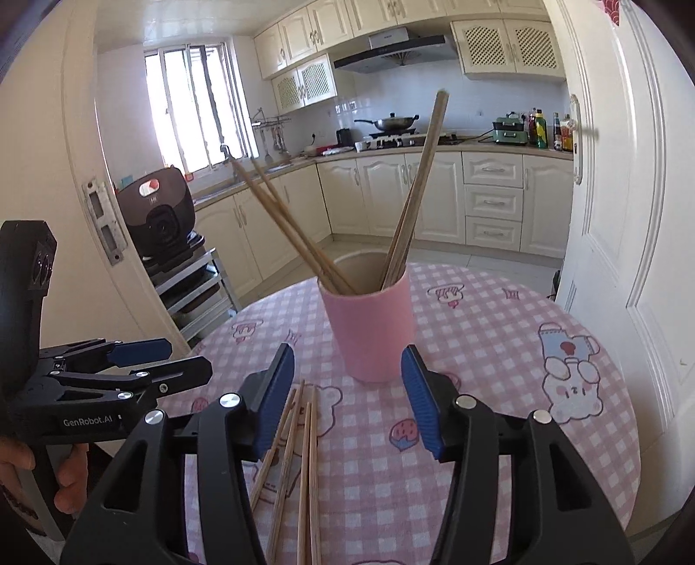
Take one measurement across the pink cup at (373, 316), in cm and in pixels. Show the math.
Actual size ≈ 13.0 cm
Endpoints: (355, 253), (392, 379)
Size in pixels = sqrt((392 - 355)^2 + (379 - 253)^2) = 131 px
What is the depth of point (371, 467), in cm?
17.8
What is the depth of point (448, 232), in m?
1.803
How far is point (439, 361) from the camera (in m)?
0.258
